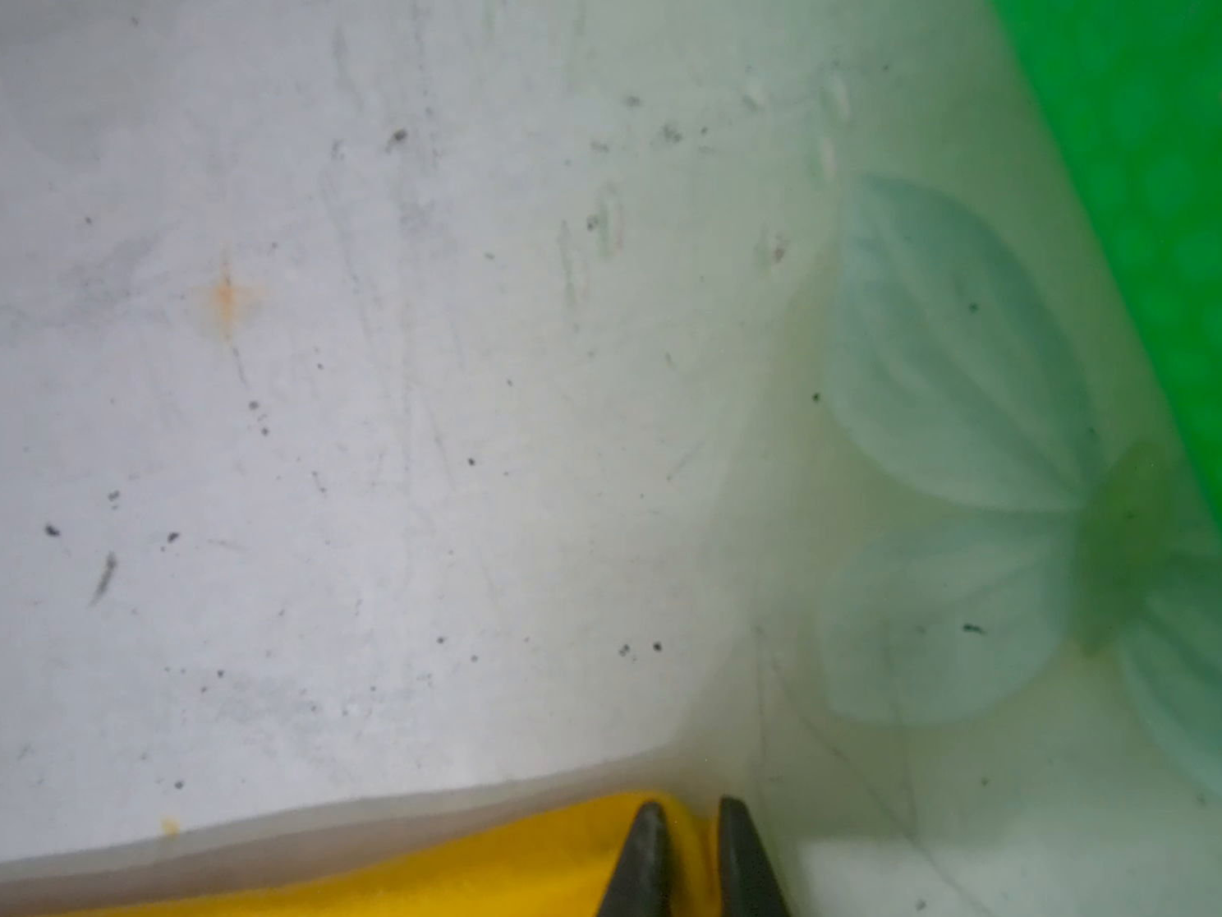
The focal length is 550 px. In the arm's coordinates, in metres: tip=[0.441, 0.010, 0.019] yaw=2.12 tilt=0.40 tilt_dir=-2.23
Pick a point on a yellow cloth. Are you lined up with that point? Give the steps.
Yellow cloth: at (484, 905)
Going straight down, the gripper lands at: (688, 811)
Gap right in the picture ≈ -0.038 m
Gap up in the picture ≈ -0.018 m
Picture right, in the arm's axes = (cos(yaw), sin(yaw)) = (cos(2.12), sin(2.12)) = (-0.522, 0.853)
Picture up, in the arm's axes = (-sin(yaw), cos(yaw)) = (-0.853, -0.522)
Move = gap right × picture right + gap up × picture up = -0.038 × (-0.522, 0.853) + (-0.018) × (-0.853, -0.522) = (0.035, -0.023) m
Target = tip + move = (0.441, 0.010) + (0.035, -0.023) = (0.476, -0.013) m
Length of the move = √(0.035² + (-0.023)²) = 0.042 m
Lined up (within 0.02 m)? 0.042 ≥ 0.02, so no
